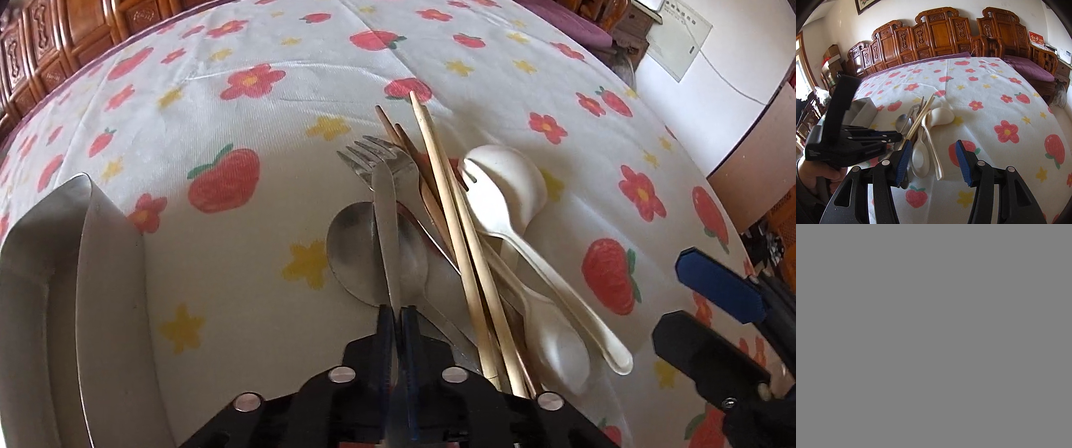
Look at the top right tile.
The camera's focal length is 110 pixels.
The estimated depth of the white spoon located at [920, 155] from the camera is 158mm.
In the real scene, the surface at [917, 177] and the white spoon located at [920, 155] are separated by 38mm, point to point.
The distance of the surface at [852, 52] from the surface at [911, 124] is about 2008mm.
Comparing the surface at [923, 66] and the surface at [920, 162], the more distant object is the surface at [923, 66].
The distance from the camera to the surface at [883, 134] exceeds that to the surface at [856, 145] by 76mm.
Depth comparison of the surface at [911, 124] and the surface at [852, 52]: the farther is the surface at [852, 52].
